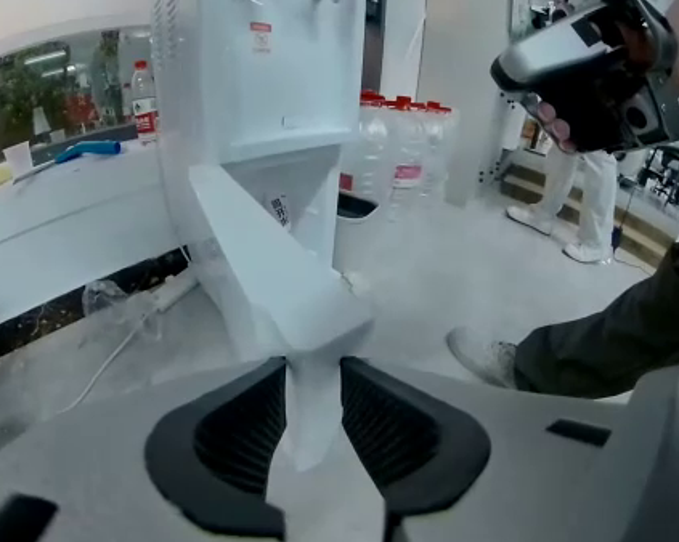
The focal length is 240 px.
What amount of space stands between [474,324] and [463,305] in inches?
2.78

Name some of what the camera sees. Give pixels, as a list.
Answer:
- white water dispenser (264, 28)

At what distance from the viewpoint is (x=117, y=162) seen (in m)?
0.379

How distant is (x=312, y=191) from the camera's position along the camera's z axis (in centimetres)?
53.2

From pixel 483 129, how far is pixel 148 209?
4.723ft

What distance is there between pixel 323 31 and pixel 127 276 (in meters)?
0.734

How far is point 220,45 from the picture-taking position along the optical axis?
0.184 m

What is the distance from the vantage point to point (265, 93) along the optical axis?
0.279 meters

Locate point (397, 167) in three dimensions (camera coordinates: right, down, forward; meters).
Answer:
(0.237, -0.407, 0.904)

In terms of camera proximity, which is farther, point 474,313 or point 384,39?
point 384,39

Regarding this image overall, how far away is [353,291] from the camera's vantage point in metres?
0.685

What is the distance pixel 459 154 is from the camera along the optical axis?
1.149m

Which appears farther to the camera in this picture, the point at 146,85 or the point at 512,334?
the point at 512,334

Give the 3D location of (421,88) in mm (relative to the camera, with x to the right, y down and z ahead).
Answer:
(476, -978, 1089)

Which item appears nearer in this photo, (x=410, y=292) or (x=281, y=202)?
(x=281, y=202)

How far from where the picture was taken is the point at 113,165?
373mm

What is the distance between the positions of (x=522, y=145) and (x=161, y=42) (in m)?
2.766

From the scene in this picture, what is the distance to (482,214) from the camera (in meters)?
1.228
